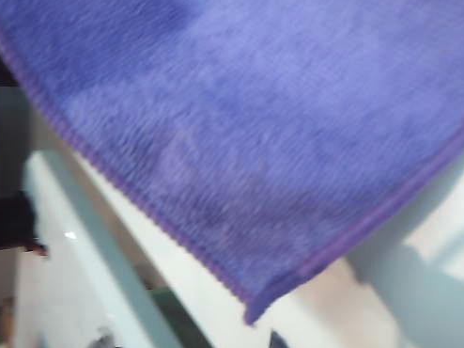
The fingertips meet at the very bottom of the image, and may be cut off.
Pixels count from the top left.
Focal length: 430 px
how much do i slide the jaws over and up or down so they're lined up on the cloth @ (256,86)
Move the gripper 1.5 centimetres right and 3.1 centimetres up.
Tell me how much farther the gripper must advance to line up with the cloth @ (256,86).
Estimated 7.5 centimetres.
